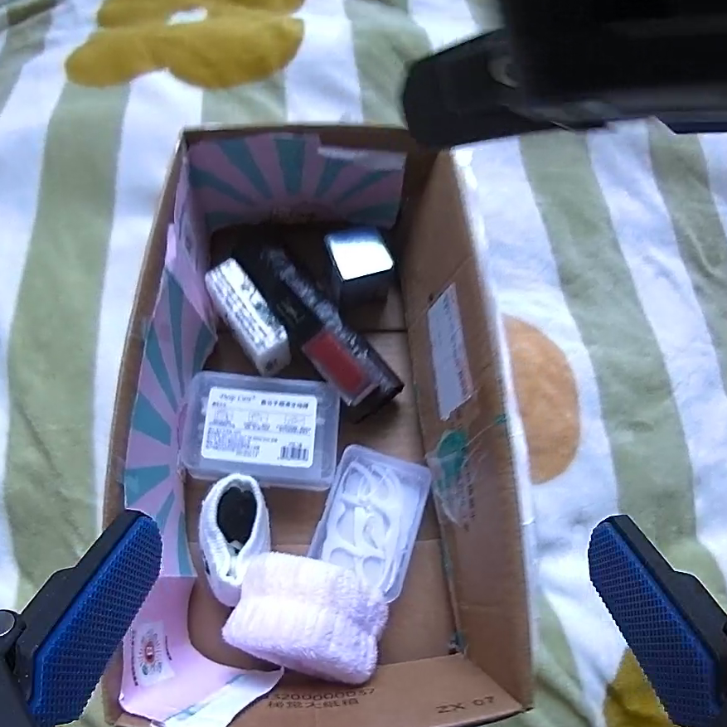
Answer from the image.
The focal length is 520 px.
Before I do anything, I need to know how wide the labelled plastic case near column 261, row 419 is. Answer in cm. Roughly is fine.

6 centimeters

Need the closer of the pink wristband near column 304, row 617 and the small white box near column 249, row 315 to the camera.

the pink wristband

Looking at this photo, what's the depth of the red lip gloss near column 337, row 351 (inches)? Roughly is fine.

12 inches

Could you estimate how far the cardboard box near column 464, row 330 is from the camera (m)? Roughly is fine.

0.28 meters

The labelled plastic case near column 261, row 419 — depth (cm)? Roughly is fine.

31 centimeters

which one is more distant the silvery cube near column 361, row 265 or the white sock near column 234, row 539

the silvery cube

